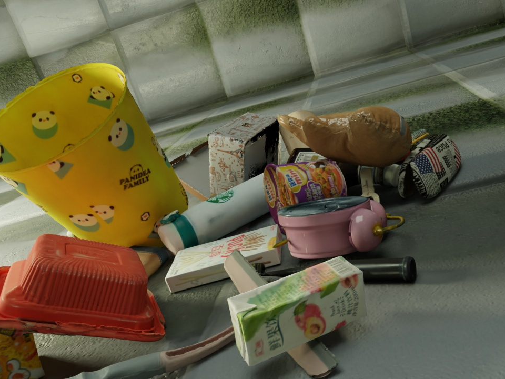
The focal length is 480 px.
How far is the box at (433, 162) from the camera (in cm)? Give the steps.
Edges: (429, 135), (429, 199)
True size ≈ 9.7 cm
Size in the image = 199 − 135 = 64 px
Depth = focal length × true size ÷ size in the image = 480 × 9.7 ÷ 64 = 72.8 cm
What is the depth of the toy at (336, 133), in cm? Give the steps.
Edges: (282, 128), (409, 128)
True size ≈ 19.7 cm
Size in the image = 409 − 282 = 127 px
Depth = focal length × true size ÷ size in the image = 480 × 19.7 ÷ 127 = 74.5 cm
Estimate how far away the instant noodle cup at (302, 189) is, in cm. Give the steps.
Edges: (268, 208), (338, 166)
True size ≈ 12.3 cm
Size in the image = √((338 − 268)² + (208 − 166)²) = 82 px
Depth = focal length × true size ÷ size in the image = 480 × 12.3 ÷ 82 = 72.0 cm
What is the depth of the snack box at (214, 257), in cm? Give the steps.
Edges: (165, 280), (280, 248)
True size ≈ 16.8 cm
Size in the image = √((280 − 165)² + (280 − 248)²) = 119 px
Depth = focal length × true size ÷ size in the image = 480 × 16.8 ÷ 119 = 67.8 cm
